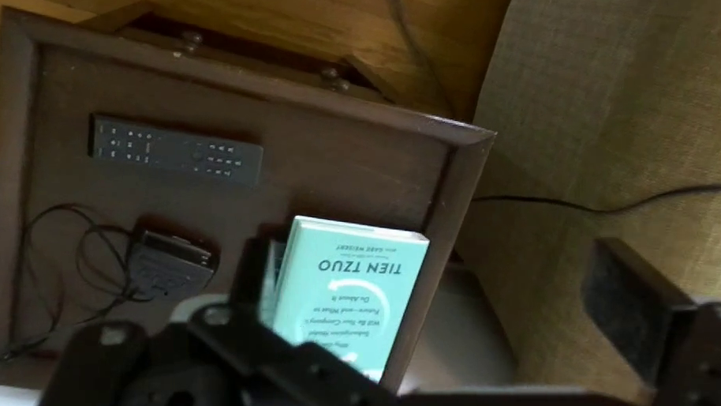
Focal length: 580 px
1. Relative to the camera, is pixel 348,101 nearer than pixel 552,208? Return JSON.
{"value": true}
2. Which of these is closer to the viewer: pixel 554,234 or pixel 10,401? Return JSON.
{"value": "pixel 10,401"}
3. Pixel 348,101 from pixel 554,234, distance? Use centimetres. Return JSON.
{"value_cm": 48.8}
4. Less than 100 cm between the lens and pixel 409,212? Return JSON.
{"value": true}
5. Depth of pixel 457,309 from the viewer? Use centimetres. Return JSON.
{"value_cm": 116.1}
6. Camera-to-pixel 82,396 range? Use centimetres. Return JSON.
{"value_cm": 8.9}
